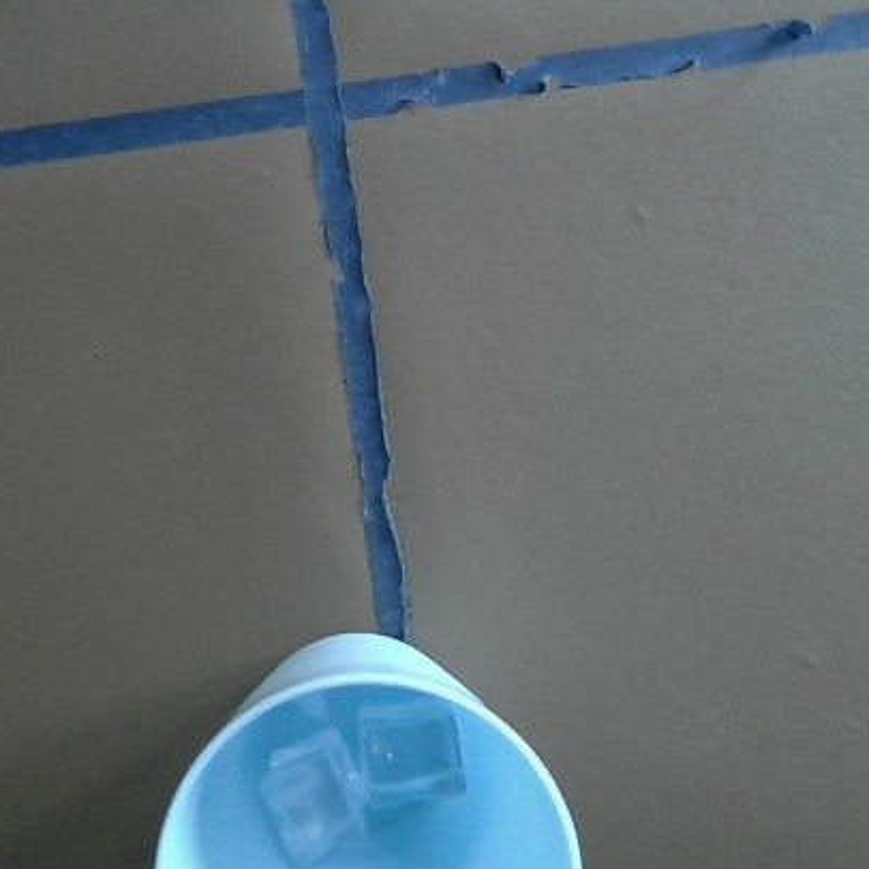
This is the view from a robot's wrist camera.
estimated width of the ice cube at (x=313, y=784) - 2.4 centimetres
